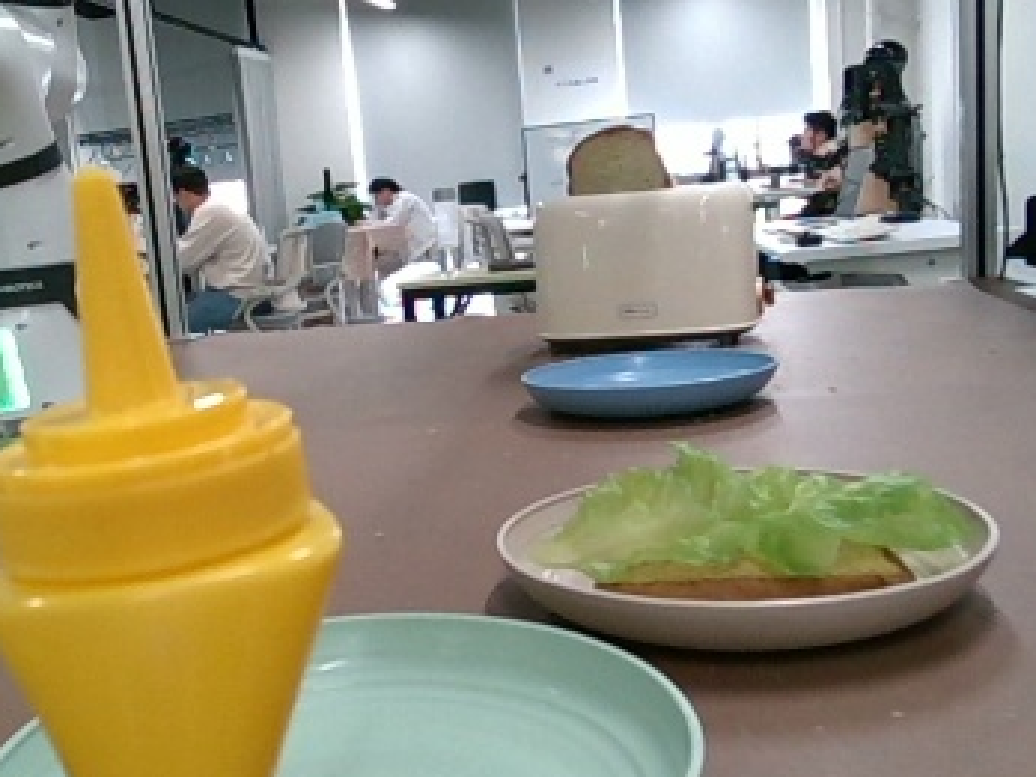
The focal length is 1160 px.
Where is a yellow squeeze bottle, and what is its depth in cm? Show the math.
Pixel: (153, 596)
Edge pixels: (10, 663), (310, 645)
Size in pixels = √((310 - 10)² + (663 - 645)²) = 301 px
Actual size ≈ 3.4 cm
Depth = focal length × actual size / size in pixels = 1160 × 3.4 / 301 = 13.1 cm
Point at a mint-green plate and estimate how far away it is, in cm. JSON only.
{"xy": [436, 736], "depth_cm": 36.3}
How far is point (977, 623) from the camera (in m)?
0.420
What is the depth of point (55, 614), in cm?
12.4
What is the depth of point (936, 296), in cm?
138.7
